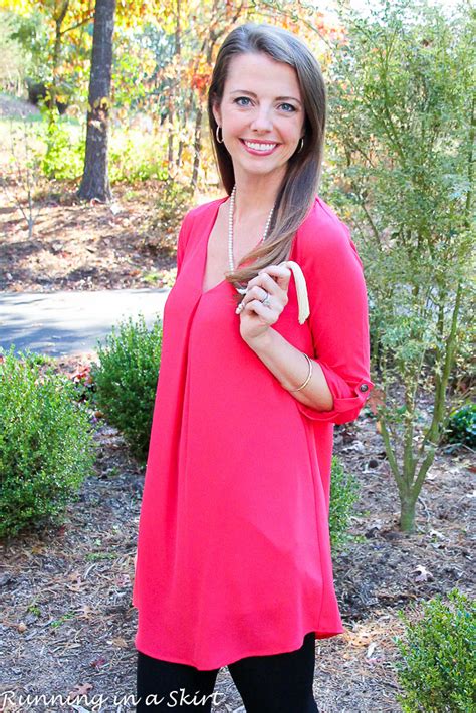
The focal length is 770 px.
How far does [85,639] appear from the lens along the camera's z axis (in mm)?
3090

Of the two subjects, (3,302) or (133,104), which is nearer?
(3,302)

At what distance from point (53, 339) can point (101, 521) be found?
311cm

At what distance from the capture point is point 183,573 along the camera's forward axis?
1.72 m

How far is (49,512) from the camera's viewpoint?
3682 millimetres

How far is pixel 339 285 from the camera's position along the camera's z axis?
1653mm

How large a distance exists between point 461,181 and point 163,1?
10.3m

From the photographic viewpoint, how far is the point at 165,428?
1789mm

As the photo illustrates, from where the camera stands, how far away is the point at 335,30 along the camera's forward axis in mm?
5398

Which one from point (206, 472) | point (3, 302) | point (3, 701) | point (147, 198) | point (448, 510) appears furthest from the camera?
point (147, 198)

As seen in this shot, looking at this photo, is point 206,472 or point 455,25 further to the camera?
point 455,25

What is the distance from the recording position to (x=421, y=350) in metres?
3.21

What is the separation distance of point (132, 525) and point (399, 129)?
2.33 meters

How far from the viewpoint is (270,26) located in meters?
1.75

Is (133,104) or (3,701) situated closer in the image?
(3,701)

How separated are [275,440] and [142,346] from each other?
9.91 feet

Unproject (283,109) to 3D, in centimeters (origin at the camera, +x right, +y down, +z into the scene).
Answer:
(10, -56, 176)

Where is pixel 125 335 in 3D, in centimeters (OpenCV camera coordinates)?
(-70, -13, 477)

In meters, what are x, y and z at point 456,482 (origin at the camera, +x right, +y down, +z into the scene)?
(1.28, 0.74, 4.50)

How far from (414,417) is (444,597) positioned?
2.55ft

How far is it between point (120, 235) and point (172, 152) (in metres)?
2.20

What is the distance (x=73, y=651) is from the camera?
302cm

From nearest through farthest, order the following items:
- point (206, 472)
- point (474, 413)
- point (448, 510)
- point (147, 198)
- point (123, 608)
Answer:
1. point (206, 472)
2. point (123, 608)
3. point (448, 510)
4. point (474, 413)
5. point (147, 198)
